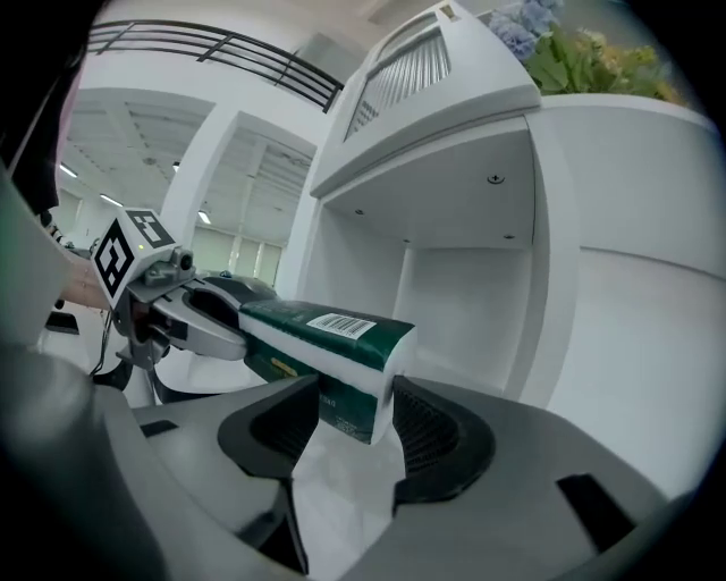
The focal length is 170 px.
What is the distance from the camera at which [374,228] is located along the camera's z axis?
309 millimetres

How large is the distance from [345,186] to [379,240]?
0.15 m

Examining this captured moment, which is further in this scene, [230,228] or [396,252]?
[230,228]

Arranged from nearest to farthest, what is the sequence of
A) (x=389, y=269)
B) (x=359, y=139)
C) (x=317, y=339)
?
(x=317, y=339) < (x=359, y=139) < (x=389, y=269)

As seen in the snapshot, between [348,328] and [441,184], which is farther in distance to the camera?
[441,184]

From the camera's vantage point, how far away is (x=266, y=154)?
5.360 feet

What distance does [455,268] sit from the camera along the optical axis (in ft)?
1.03

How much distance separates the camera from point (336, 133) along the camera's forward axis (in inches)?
9.14

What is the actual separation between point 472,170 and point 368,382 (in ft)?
0.59

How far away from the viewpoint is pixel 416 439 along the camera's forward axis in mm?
75

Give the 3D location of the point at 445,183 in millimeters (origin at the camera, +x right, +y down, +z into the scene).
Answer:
(81, -104, 143)

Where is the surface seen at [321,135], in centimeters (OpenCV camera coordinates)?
(-39.7, -149.2, 130.6)

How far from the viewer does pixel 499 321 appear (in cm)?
24.1

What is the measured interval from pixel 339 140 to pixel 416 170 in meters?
0.17

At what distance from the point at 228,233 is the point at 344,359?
7085mm

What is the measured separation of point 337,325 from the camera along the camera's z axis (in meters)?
0.11

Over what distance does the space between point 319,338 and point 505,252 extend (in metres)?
0.32

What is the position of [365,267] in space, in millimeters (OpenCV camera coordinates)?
(6, -43, 323)

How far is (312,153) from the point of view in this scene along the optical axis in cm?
141.2

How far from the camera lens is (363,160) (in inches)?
6.38

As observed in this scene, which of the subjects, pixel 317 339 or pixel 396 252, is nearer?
pixel 317 339

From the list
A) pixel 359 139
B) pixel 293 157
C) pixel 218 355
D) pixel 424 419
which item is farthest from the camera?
pixel 293 157

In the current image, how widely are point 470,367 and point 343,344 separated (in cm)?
28.3
